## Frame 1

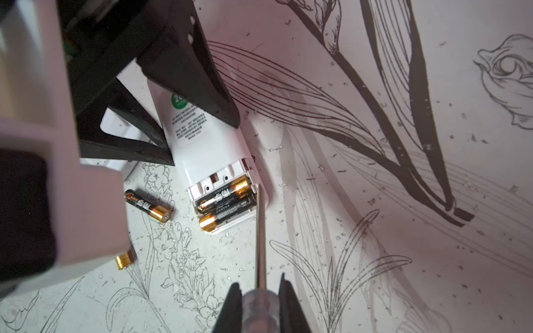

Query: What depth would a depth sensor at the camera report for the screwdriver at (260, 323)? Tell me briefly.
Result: Around 7.2 cm.
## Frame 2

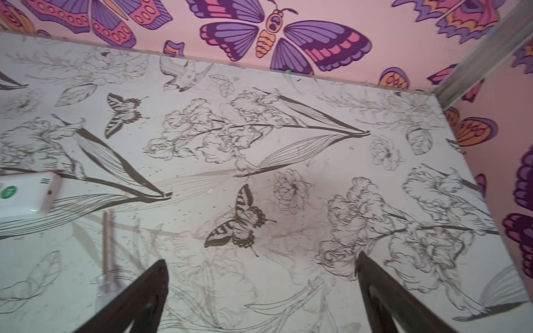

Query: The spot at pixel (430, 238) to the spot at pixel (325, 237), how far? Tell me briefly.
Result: I get 14.6 cm.
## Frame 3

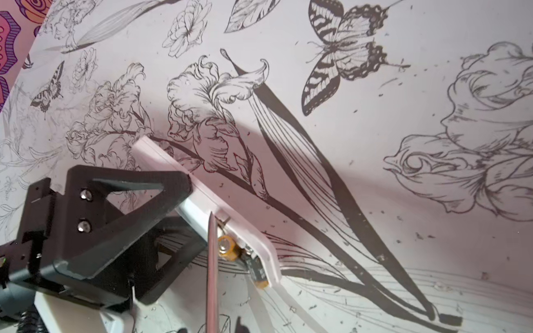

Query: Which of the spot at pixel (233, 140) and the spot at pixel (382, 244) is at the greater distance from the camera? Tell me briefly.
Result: The spot at pixel (233, 140) is further.
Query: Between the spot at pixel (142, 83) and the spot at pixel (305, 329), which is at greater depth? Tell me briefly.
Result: The spot at pixel (142, 83) is farther.
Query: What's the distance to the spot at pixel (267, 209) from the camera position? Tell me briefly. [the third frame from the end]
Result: Close to 16.6 cm.
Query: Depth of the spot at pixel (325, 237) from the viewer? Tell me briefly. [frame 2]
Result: Around 25.3 cm.
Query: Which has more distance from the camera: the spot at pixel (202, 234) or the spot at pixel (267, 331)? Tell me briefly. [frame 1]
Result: My answer is the spot at pixel (202, 234).
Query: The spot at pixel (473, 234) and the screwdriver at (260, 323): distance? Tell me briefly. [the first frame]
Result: Close to 13.1 cm.
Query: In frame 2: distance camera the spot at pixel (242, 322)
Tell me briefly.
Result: I'd estimate 20.5 cm.
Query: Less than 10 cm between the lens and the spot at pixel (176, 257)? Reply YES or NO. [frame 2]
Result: NO
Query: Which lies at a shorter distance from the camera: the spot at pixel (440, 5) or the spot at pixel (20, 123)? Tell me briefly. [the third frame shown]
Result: The spot at pixel (440, 5), it seems.
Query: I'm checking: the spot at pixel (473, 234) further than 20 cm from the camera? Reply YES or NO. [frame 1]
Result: NO
